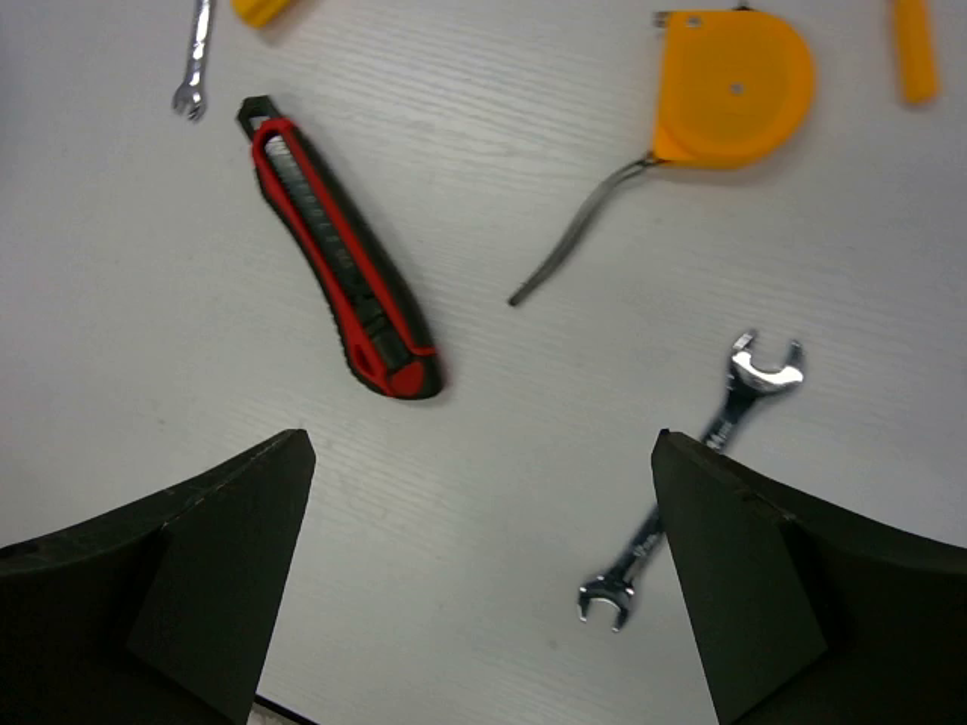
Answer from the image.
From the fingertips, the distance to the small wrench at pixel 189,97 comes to 251 millimetres.
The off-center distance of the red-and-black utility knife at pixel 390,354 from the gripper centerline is 39 millimetres left.
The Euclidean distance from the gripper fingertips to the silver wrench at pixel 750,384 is 147 millimetres.
